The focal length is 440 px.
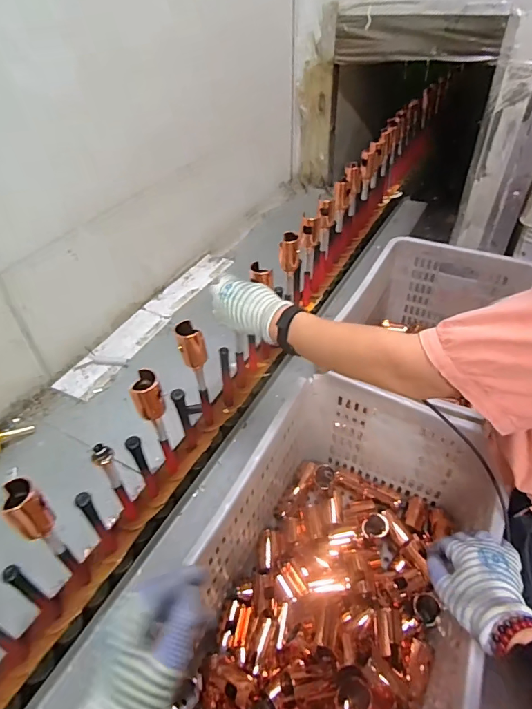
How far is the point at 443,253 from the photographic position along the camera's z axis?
45.38 inches

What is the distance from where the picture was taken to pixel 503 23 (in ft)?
3.962

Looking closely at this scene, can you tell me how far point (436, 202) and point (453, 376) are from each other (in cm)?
203.4

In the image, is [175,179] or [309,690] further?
[175,179]

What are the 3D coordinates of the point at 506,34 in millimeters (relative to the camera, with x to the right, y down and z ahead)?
(673, -895, 1218)

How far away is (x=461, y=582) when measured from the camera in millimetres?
502

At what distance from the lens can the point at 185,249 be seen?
1.278 metres

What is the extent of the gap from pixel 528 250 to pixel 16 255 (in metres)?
1.560

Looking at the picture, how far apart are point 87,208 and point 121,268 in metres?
0.168

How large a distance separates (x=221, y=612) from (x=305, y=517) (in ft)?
0.748

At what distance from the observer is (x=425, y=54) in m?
1.352

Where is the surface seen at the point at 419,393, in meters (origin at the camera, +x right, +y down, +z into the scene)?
(0.175, 0.045, 0.497)

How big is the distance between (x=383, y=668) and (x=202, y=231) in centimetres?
114.6

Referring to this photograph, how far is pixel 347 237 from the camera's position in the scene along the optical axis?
4.233ft

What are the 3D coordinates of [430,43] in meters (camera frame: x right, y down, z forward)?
(0.501, -0.951, 1.332)

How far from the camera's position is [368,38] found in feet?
4.535

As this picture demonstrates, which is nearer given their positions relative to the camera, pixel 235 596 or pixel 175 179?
pixel 235 596

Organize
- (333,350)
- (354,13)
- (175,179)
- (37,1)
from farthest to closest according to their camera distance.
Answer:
(354,13) → (175,179) → (37,1) → (333,350)

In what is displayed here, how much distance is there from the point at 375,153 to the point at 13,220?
1.019 metres

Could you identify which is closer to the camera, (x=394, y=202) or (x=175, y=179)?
(x=175, y=179)

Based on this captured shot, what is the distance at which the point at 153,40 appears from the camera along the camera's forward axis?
102.3cm

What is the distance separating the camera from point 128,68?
0.971 m

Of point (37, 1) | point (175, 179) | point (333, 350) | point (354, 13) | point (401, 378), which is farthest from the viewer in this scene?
point (354, 13)
